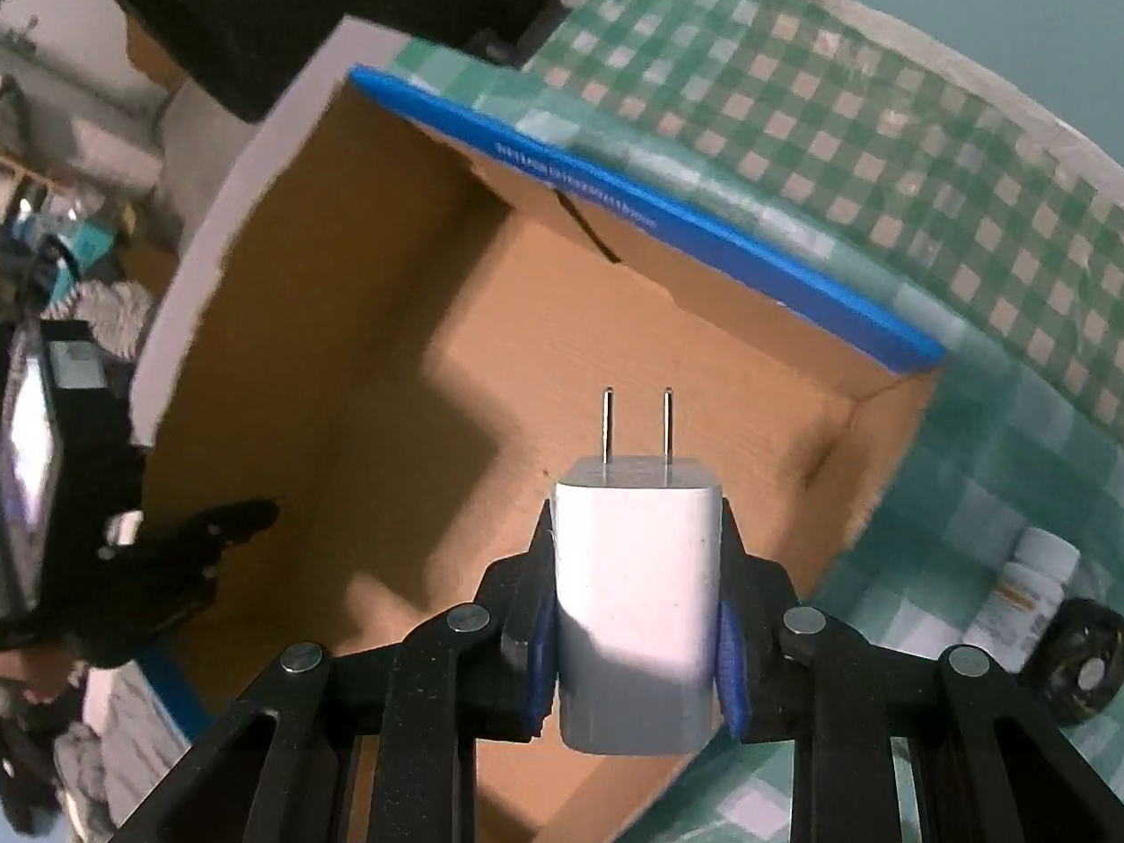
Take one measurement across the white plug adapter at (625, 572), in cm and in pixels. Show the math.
True size ≈ 2.6 cm
Edges: (556, 572), (717, 572)
Size in pixels = 717 - 556 = 161 px
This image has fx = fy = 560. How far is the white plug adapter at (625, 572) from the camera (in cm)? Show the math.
Distance from the camera = focal length · true size / size in pixels = 560 · 2.6 / 161 = 9.0 cm
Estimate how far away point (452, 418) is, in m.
0.261
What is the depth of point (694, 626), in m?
0.084
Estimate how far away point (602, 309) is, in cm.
25.3
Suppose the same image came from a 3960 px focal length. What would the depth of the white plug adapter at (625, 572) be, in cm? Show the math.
Distance from the camera = focal length · true size / size in pixels = 3960 · 2.6 / 161 = 64.0 cm
